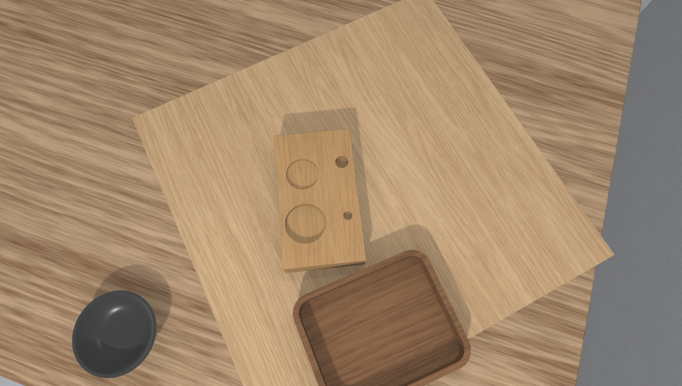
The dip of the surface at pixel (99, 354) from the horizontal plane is 43°.
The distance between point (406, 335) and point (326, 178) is 17.9 cm.
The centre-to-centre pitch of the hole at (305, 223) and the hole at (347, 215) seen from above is 4.4 cm.
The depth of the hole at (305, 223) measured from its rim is 0.6 cm.
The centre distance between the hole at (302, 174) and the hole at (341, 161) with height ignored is 4.4 cm.
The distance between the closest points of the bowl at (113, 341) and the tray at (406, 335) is 13.2 cm.
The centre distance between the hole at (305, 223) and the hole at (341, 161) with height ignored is 7.7 cm.
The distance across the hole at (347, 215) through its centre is 0.9 cm.
